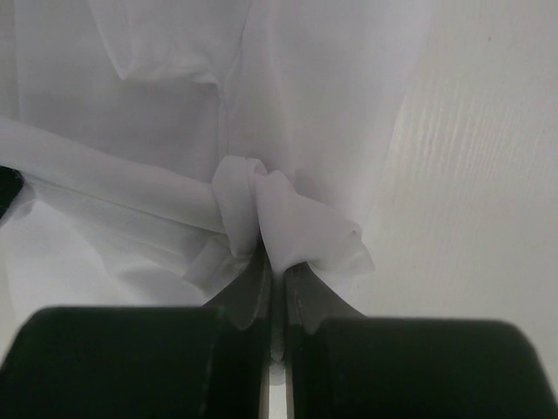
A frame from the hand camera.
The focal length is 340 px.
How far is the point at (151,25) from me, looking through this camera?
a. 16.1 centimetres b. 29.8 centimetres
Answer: a. 16.1 centimetres
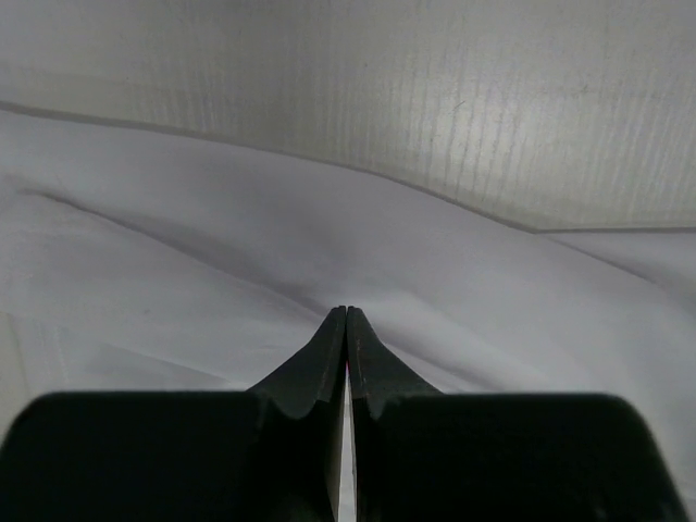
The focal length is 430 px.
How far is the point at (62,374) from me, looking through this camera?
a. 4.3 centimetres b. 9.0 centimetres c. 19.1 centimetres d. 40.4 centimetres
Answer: c. 19.1 centimetres
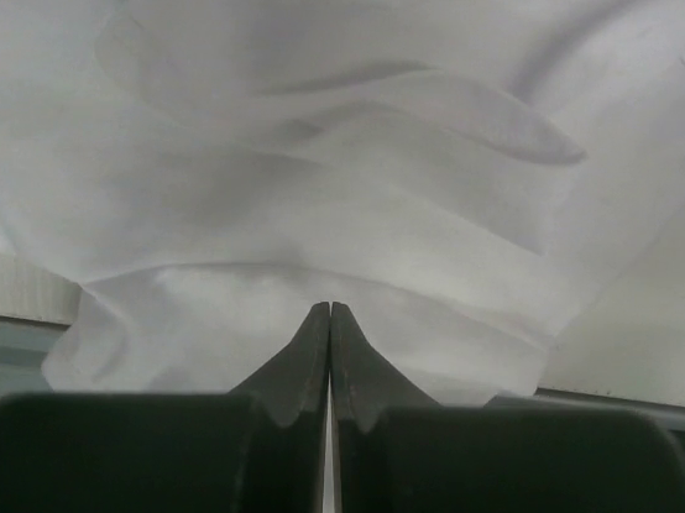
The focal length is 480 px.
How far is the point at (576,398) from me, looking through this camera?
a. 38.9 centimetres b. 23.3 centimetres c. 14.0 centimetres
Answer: b. 23.3 centimetres
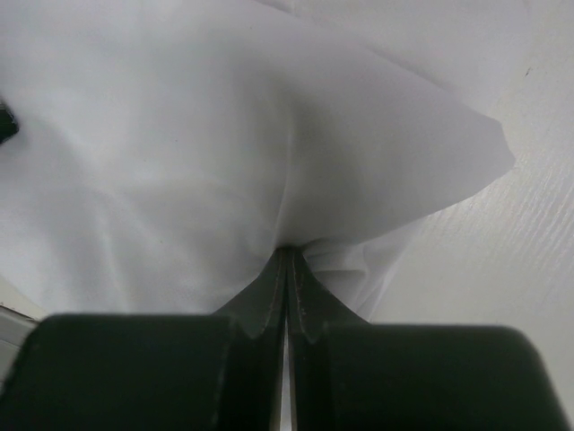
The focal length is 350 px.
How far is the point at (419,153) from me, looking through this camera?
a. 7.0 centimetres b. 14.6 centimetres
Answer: b. 14.6 centimetres
